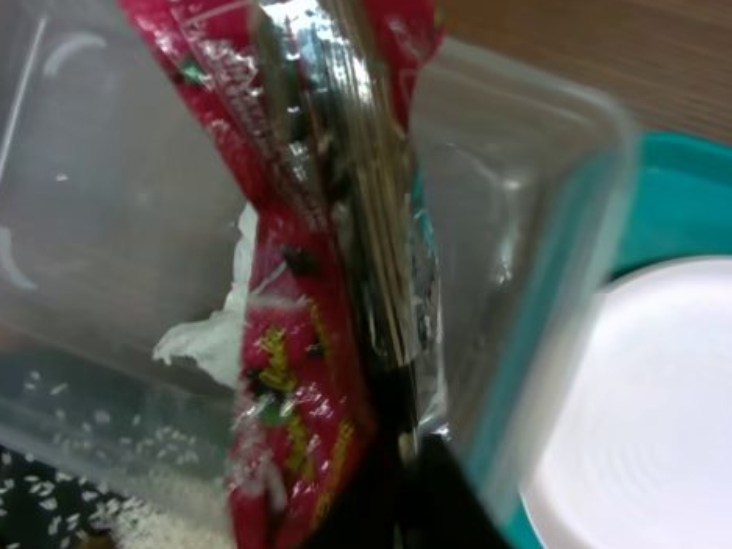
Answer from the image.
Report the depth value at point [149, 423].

approximately 30.4 centimetres

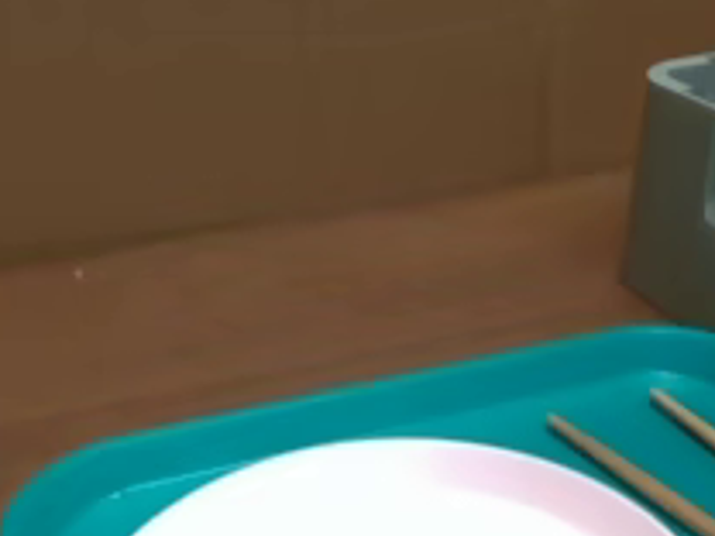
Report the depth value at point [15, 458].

approximately 43.2 centimetres

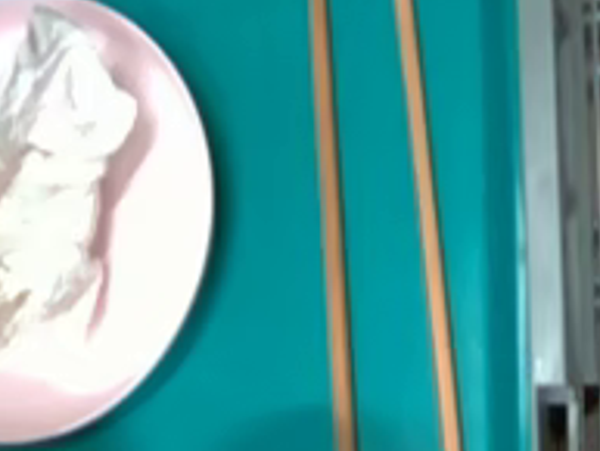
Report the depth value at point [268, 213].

approximately 39.4 centimetres

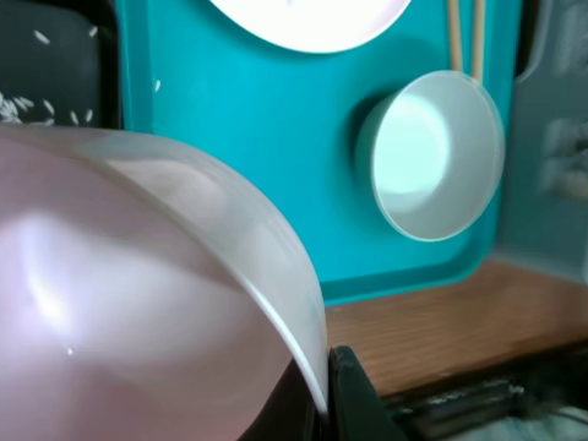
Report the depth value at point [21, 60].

approximately 21.6 centimetres

